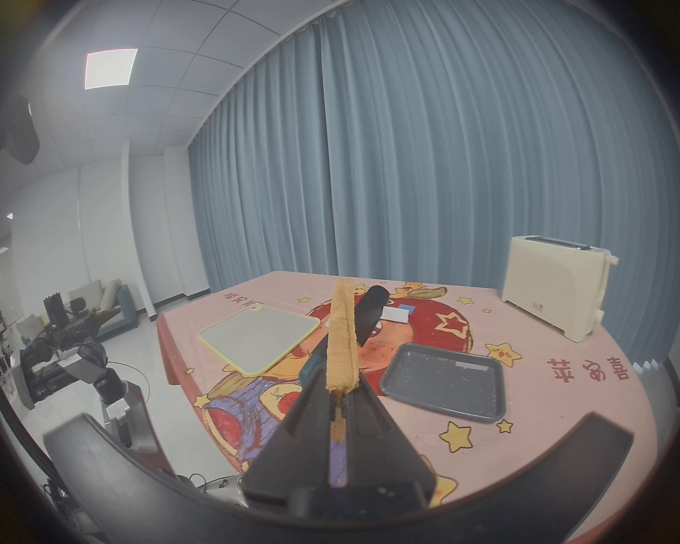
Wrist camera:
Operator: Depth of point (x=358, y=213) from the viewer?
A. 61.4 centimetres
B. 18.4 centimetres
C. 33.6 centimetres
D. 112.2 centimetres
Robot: D. 112.2 centimetres
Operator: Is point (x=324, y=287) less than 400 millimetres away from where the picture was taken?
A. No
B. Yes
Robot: A. No
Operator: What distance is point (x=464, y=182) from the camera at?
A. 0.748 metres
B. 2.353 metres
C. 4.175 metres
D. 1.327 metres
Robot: A. 0.748 metres
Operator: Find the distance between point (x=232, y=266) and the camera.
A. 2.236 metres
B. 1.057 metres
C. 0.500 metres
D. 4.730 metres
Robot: A. 2.236 metres
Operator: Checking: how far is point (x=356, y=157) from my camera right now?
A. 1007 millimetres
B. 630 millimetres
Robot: A. 1007 millimetres
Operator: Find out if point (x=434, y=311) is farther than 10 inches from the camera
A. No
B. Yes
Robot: B. Yes
